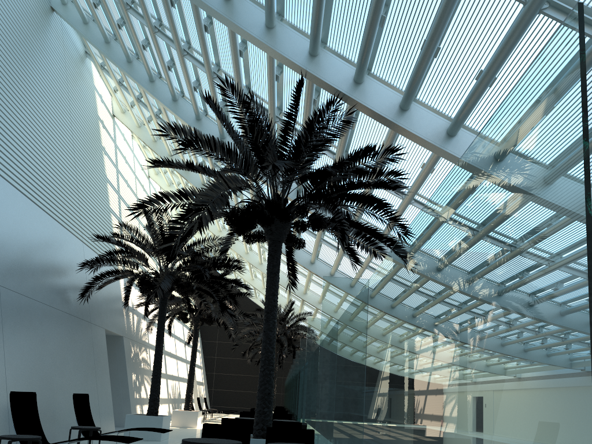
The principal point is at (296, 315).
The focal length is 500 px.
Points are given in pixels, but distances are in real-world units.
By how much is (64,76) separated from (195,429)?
1281 centimetres

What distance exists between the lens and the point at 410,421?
3451 mm

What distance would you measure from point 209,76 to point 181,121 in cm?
349

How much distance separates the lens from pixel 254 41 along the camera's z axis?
929 cm

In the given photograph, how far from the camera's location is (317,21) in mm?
8270

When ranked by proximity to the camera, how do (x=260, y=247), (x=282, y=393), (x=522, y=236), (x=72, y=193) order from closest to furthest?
(x=522, y=236)
(x=72, y=193)
(x=260, y=247)
(x=282, y=393)

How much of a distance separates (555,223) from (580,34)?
0.62 m

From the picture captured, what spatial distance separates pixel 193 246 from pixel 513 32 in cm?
1033

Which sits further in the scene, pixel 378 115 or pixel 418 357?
pixel 378 115

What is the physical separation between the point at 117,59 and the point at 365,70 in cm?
1033

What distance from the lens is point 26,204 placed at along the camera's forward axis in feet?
39.3

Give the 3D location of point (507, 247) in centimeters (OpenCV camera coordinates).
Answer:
(88, -29, 210)

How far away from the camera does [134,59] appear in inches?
616

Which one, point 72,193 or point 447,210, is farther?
point 72,193

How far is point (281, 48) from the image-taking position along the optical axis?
9124 millimetres

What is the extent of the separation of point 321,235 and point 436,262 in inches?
572

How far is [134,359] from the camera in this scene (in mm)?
19327

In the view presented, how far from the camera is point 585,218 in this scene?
156 cm

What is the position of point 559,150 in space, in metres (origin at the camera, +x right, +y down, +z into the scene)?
(0.91, -0.57, 1.73)

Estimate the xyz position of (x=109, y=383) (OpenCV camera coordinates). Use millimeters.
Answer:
(-5900, 2145, 15950)

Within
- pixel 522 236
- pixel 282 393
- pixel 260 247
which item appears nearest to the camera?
pixel 522 236

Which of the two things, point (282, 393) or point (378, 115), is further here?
point (282, 393)

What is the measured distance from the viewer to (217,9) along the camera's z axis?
9213 mm
